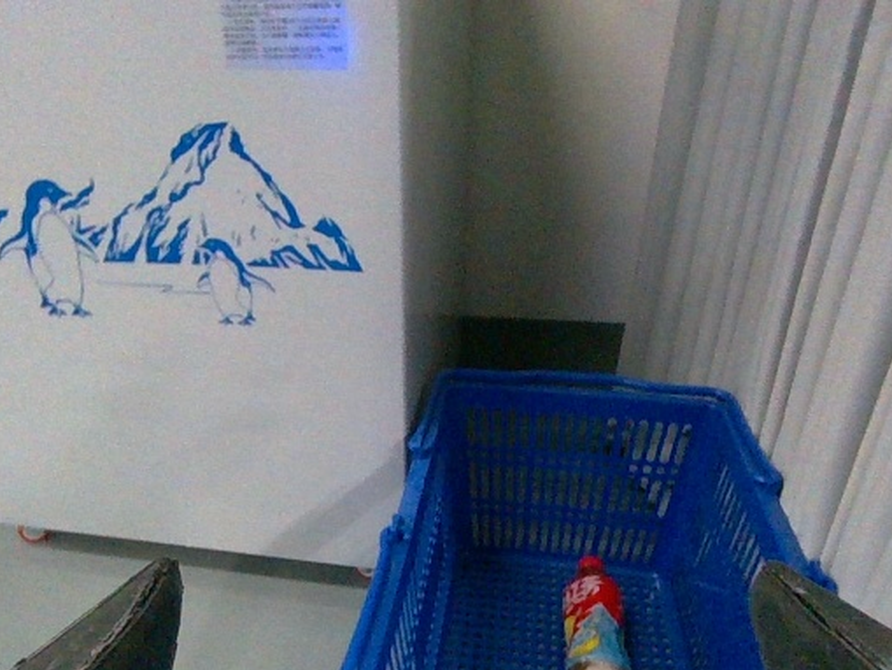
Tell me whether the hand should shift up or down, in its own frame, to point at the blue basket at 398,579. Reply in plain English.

Shift down.

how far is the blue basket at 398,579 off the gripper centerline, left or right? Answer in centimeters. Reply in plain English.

1.3 centimeters left, roughly.

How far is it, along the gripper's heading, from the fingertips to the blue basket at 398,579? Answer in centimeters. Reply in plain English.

Close to 32.4 centimeters.

